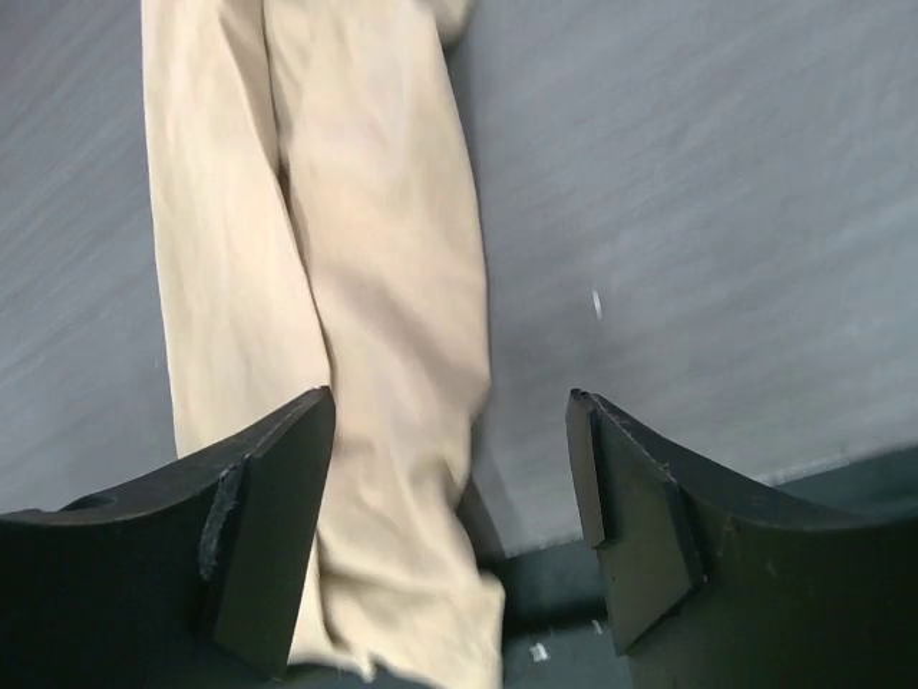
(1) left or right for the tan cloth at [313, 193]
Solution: left
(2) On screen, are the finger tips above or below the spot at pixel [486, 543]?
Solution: above
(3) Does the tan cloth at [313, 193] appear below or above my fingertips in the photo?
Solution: above
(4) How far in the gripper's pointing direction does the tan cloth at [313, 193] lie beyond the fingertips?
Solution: approx. 161 millimeters
